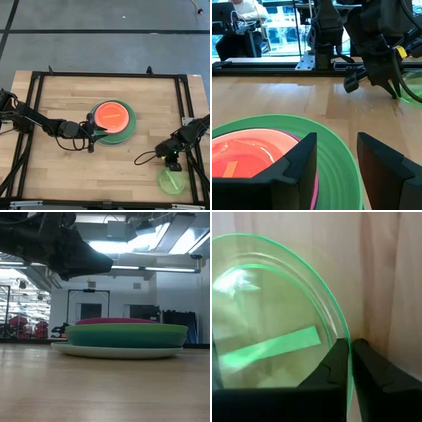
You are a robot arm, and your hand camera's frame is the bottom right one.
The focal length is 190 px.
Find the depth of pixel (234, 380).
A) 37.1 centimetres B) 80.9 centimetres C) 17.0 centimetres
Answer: C
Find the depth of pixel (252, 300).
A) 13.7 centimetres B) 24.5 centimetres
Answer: A
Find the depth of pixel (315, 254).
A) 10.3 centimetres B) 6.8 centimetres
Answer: A
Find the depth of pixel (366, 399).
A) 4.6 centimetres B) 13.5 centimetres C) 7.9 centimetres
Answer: C
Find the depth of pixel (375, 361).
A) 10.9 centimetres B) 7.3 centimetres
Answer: B
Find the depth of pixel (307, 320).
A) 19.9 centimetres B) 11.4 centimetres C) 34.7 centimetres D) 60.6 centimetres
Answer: B
